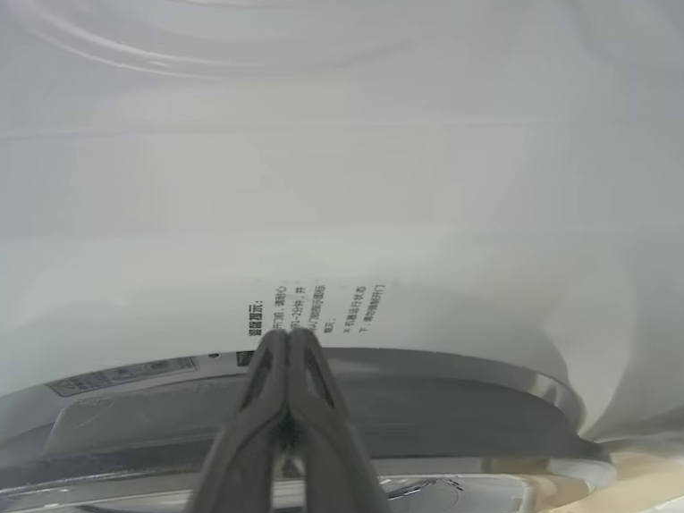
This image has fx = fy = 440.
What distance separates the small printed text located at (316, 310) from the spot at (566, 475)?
0.141 metres

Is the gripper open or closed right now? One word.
Closed

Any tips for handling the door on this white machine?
Make sure the machine has stopped and unlocked, then pull the door gently by its rim without forcing it.

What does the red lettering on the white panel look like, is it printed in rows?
The lettering is black, not red.

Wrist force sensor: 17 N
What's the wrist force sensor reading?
The wrist force sensor reads 17 N.

